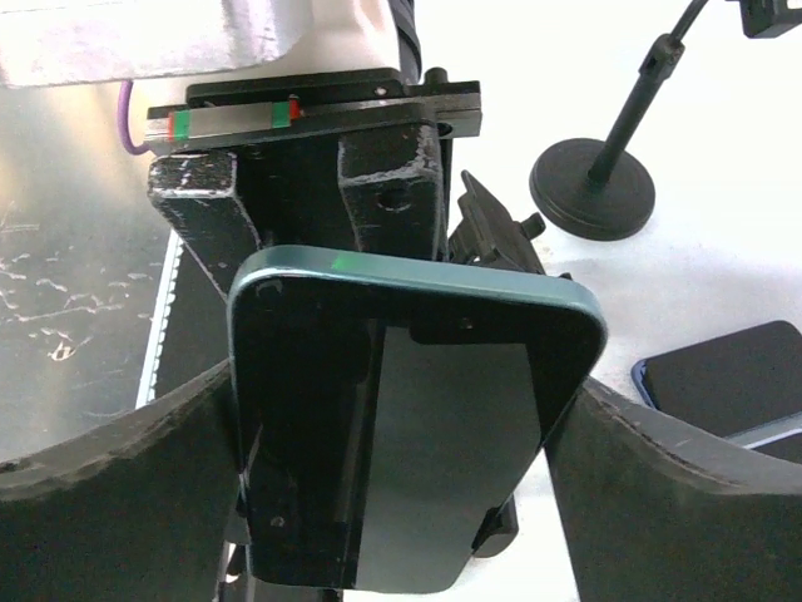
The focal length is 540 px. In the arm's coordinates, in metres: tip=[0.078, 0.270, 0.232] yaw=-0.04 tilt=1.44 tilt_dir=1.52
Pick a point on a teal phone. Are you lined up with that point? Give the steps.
Teal phone: at (414, 363)
Spot straight below the gripper: (375, 516)
Offset right in the picture ~ 0.003 m
Offset up in the picture ~ -0.019 m, ignoring height (the point only appears above the landing spot because of the viewpoint)
Picture right, in the arm's axes = (cos(yaw), sin(yaw)) = (cos(-0.04), sin(-0.04)) = (0.999, -0.040)
Picture up, in the arm's axes = (-sin(yaw), cos(yaw)) = (0.040, 0.999)
Move = offset right * picture right + offset up * picture up = 0.003 * (0.999, -0.040) + (-0.019) * (0.040, 0.999) = (0.002, -0.019) m
Target = tip + move = (0.078, 0.270) + (0.002, -0.019) = (0.080, 0.251) m
Length of the move = sqrt(0.002**2 + (-0.019)**2) = 0.019 m
Lined up (within 0.02 m)? 0.019 < 0.02, so yes
